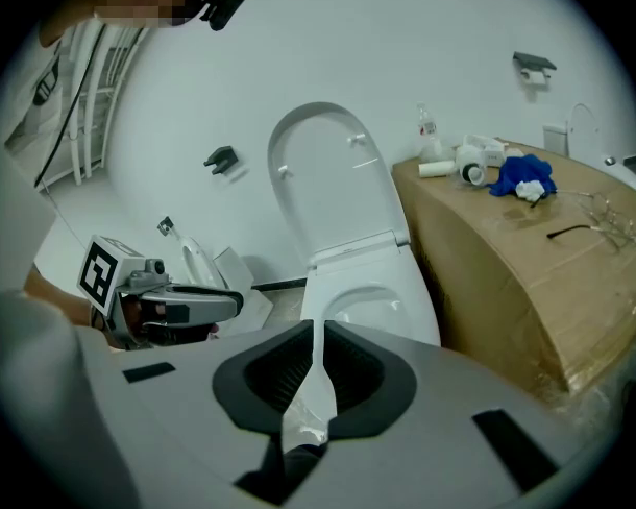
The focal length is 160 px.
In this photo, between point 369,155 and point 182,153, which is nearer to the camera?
point 369,155

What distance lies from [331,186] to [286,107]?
1.578 ft

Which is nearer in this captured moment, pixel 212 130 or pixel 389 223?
pixel 389 223

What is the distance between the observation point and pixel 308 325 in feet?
0.33

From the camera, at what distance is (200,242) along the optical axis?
1.28 m

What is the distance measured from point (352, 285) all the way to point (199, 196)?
1.21 m

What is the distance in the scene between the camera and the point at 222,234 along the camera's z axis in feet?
3.73

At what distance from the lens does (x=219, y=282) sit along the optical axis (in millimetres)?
866

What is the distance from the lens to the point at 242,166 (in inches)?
30.19

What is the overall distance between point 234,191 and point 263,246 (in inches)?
16.99

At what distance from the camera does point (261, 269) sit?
50.49 inches

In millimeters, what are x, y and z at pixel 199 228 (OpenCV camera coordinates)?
(-1031, -211, 1171)

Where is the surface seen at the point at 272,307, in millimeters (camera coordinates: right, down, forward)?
(-376, 441, 1256)

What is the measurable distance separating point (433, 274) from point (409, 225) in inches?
8.50

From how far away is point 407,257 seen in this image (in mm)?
439

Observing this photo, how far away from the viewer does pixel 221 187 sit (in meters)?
0.88

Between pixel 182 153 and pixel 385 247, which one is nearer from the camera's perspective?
pixel 385 247

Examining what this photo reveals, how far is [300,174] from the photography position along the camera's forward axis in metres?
0.49

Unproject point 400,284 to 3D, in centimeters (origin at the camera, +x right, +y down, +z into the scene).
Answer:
(22.1, 8.1, 39.0)

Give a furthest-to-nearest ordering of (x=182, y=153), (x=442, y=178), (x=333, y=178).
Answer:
(x=182, y=153) → (x=333, y=178) → (x=442, y=178)

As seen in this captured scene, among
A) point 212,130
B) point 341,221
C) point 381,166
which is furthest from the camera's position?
point 212,130

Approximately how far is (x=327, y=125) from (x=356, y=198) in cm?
25.2

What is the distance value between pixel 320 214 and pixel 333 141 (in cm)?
24.6
